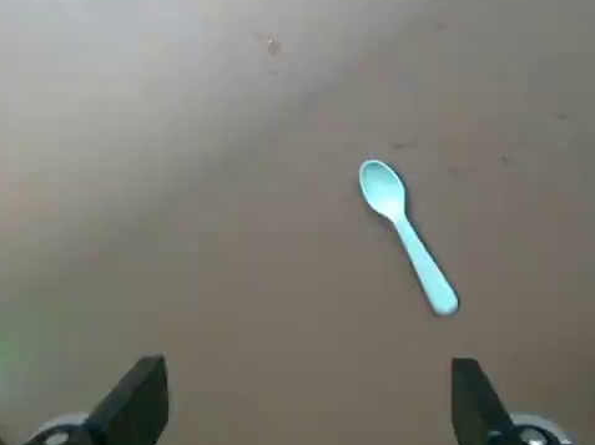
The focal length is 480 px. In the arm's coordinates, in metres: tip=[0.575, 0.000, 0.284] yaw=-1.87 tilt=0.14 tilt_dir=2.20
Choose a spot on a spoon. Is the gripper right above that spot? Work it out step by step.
Spoon: at (381, 185)
Spot straight below the gripper: (357, 185)
Offset right in the image ≈ 0.020 m
Offset up in the image ≈ 0.002 m
Image right, in the arm's axes = (cos(yaw), sin(yaw)) = (cos(-1.87), sin(-1.87)) = (-0.295, -0.956)
Image up, in the arm's axes = (-sin(yaw), cos(yaw)) = (0.956, -0.295)
Move = offset right × image right + offset up × image up = 0.020 × (-0.295, -0.956) + 0.002 × (0.956, -0.295) = (-0.004, -0.020) m
Target = tip + move = (0.575, 0.000) + (-0.004, -0.020) = (0.571, -0.020) m
Length of the move = √((-0.004)² + (-0.020)²) = 0.02040 m
Lined up (within 0.02 m)? 0.02040 ≥ 0.02, so no
